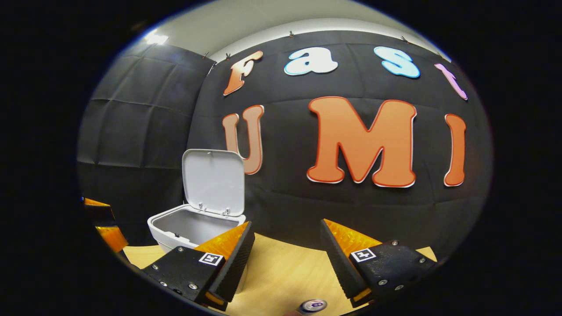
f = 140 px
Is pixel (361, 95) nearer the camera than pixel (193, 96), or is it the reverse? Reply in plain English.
Between pixel (361, 95) and pixel (193, 96), the lens is nearest to pixel (361, 95).

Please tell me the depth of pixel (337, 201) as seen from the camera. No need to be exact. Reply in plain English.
Seen from the camera, pixel (337, 201) lies at a depth of 0.44 m.

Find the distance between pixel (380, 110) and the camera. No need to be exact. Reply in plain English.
From the viewpoint of this photo, pixel (380, 110) is 0.35 m away.

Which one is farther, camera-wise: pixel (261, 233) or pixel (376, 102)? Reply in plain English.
Of pixel (261, 233) and pixel (376, 102), the camera is farther from pixel (261, 233).

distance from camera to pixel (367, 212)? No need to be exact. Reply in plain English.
The picture puts pixel (367, 212) at a depth of 0.40 m.

